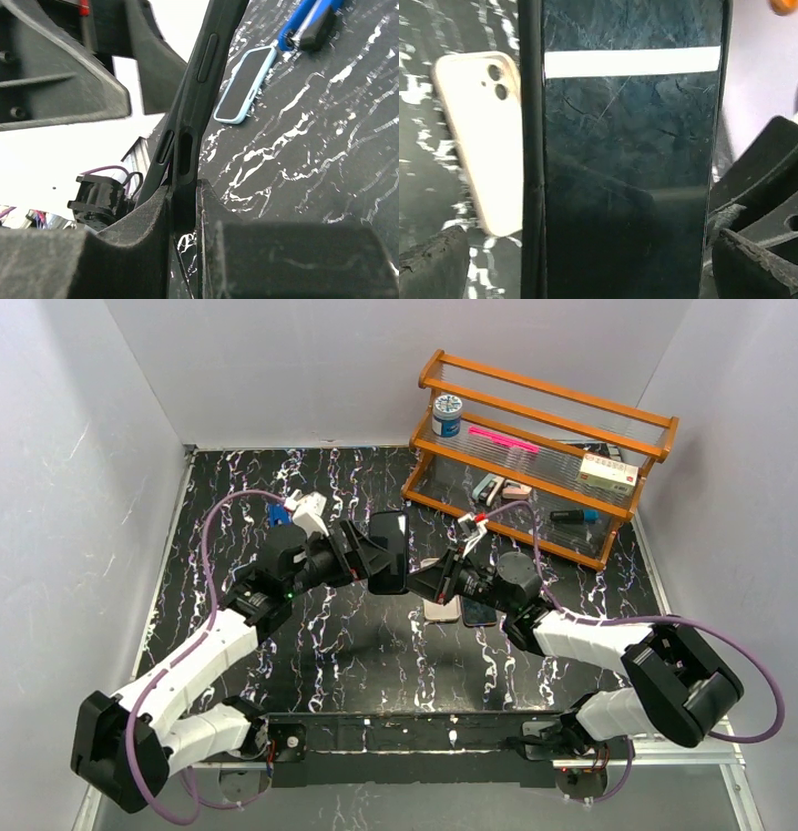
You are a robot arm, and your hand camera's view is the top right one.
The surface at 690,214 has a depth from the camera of 6.2 in.
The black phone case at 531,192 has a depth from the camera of 5.2 in.
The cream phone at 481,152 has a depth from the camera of 14.0 in.
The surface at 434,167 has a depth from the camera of 12.8 in.
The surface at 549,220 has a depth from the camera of 5.3 in.
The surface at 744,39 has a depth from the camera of 28.6 in.
